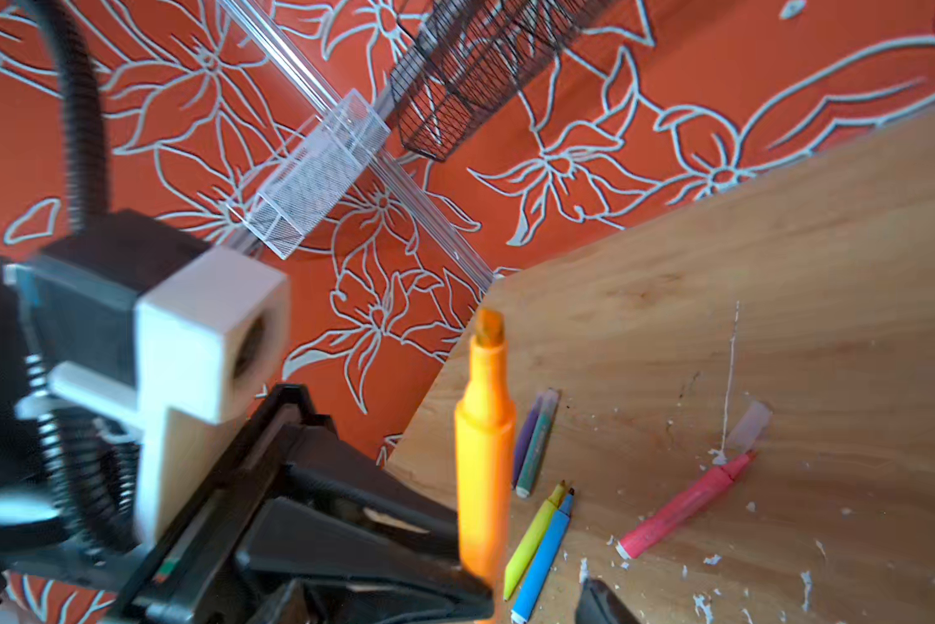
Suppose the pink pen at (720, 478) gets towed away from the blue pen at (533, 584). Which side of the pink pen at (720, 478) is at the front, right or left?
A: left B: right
B: right
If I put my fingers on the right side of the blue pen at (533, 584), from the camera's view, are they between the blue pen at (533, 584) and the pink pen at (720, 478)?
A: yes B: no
A: yes
